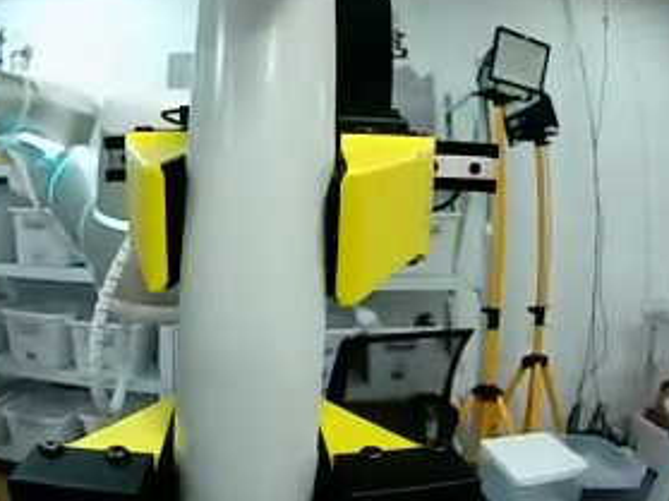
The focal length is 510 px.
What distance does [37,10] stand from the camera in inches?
87.87

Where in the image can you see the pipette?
(250,257)

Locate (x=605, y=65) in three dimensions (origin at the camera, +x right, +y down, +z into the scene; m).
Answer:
(1.587, -0.997, 2.455)

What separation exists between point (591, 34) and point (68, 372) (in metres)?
3.12

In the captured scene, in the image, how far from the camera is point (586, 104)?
2437 mm

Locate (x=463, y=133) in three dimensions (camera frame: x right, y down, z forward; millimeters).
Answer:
(631, -548, 2329)

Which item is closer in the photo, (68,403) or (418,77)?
(68,403)

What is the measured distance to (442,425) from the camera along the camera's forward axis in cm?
156.4

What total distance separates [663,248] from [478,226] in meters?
1.38

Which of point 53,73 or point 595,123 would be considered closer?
point 53,73

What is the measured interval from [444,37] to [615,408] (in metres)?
2.21

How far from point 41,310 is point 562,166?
2.54 metres

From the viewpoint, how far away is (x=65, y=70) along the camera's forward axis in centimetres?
224.8

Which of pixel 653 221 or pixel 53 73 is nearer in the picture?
pixel 53 73

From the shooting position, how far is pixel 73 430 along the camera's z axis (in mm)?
1756

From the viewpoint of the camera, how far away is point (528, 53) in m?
1.67

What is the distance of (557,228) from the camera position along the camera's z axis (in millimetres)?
2416

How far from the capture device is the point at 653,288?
248.1 centimetres
